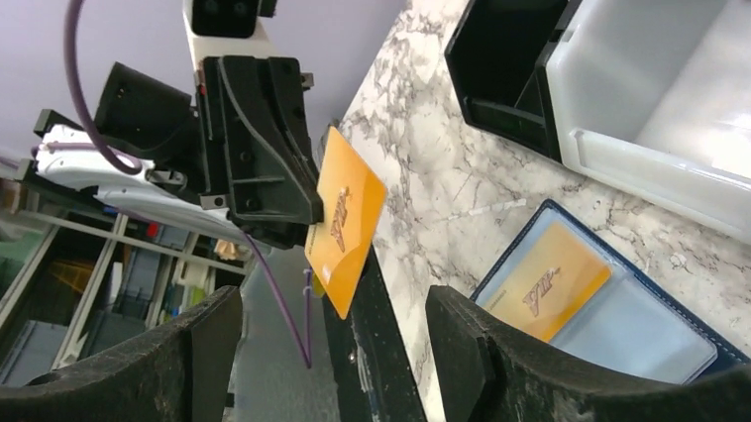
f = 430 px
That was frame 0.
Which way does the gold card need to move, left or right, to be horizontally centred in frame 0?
left

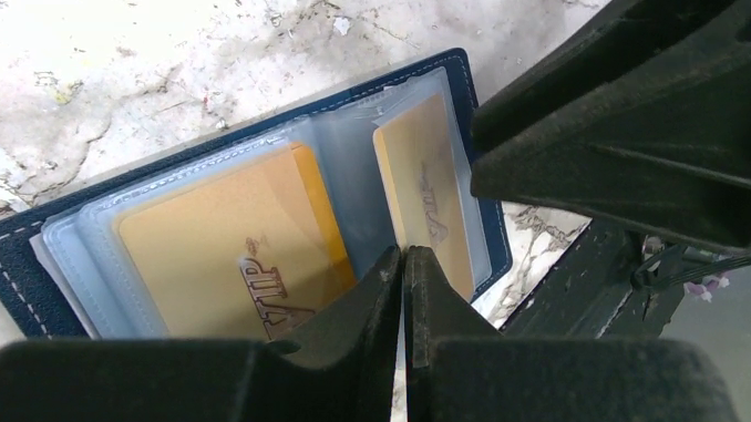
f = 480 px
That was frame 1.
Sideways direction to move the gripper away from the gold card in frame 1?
right

